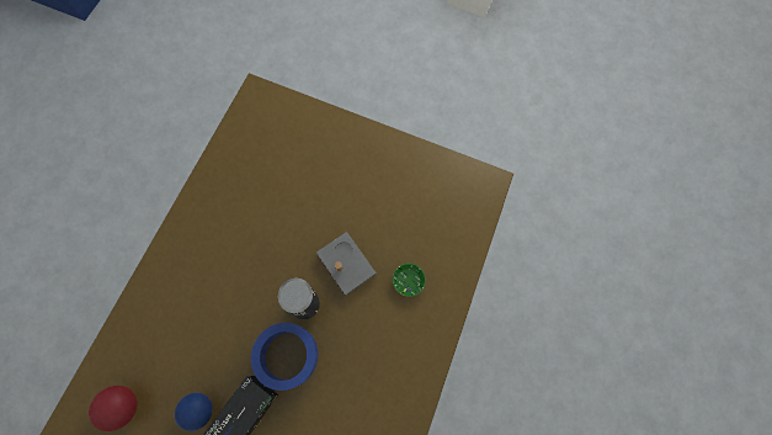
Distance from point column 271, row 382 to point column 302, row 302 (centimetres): 15 cm
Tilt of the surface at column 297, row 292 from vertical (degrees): 90 deg
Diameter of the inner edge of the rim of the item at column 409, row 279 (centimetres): 6 cm
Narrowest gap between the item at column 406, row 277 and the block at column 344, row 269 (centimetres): 3 cm
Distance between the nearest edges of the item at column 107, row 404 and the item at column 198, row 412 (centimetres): 6 cm
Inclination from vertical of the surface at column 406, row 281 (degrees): 90 deg
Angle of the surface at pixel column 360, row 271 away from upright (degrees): 90 deg
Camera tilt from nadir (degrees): 16 deg
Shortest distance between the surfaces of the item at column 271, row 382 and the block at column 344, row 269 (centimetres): 9 cm
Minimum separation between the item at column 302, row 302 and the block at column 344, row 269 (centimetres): 4 cm
